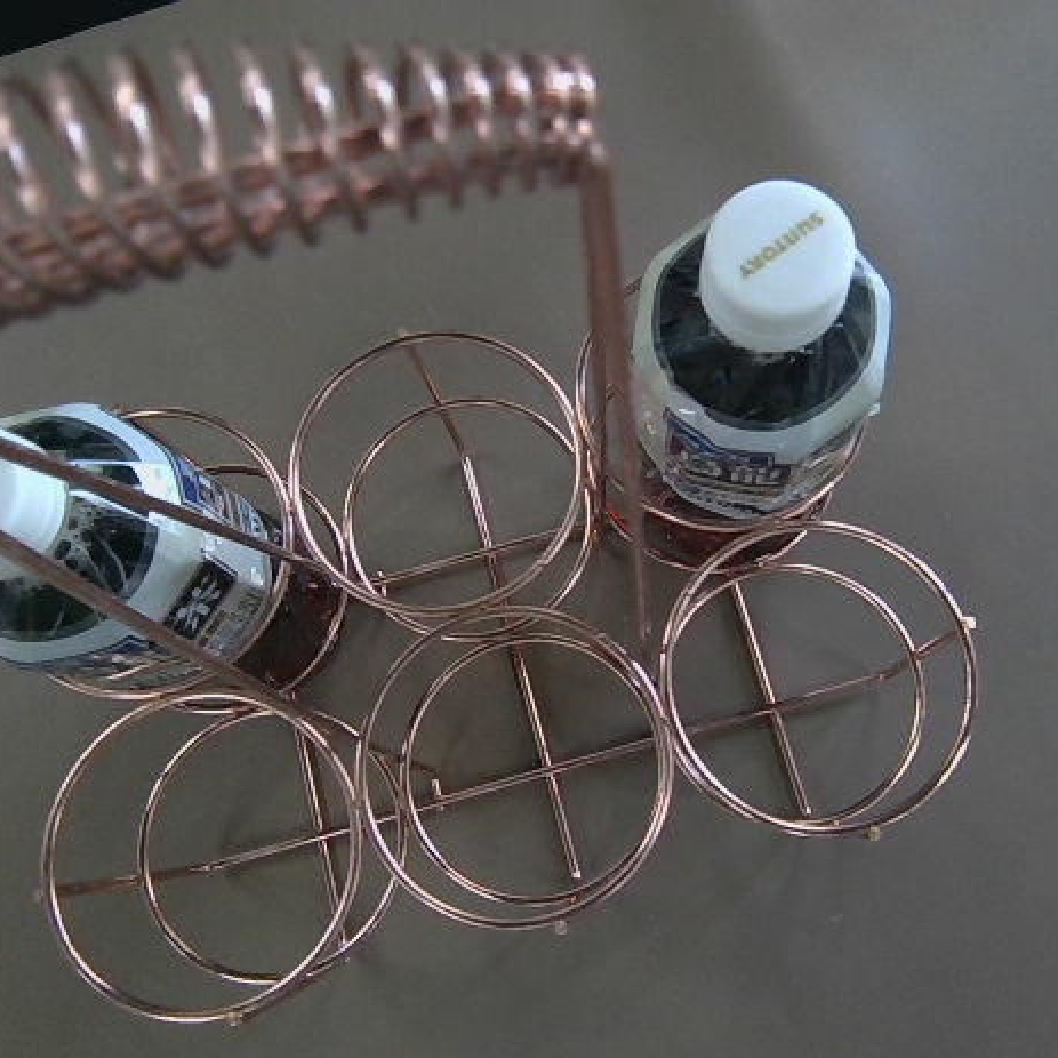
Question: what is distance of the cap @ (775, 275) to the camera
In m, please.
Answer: 0.212 m

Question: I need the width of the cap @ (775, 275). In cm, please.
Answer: 3.0 cm

